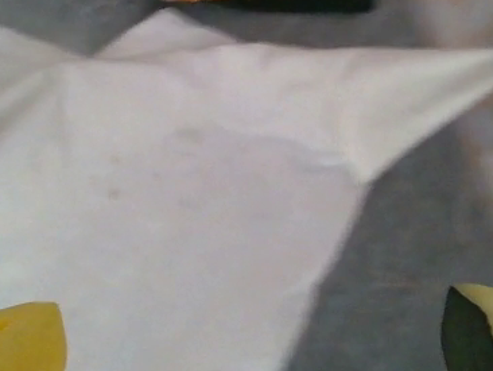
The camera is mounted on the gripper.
- Test item: indicate whether the white t-shirt at pixel (x=156, y=196) is located left or right of the gripper.
Options: left | right
- left
- In gripper-forward terms, how far away is the white t-shirt at pixel (x=156, y=196) from the tips?
Options: 54 cm | 26 cm
- 26 cm
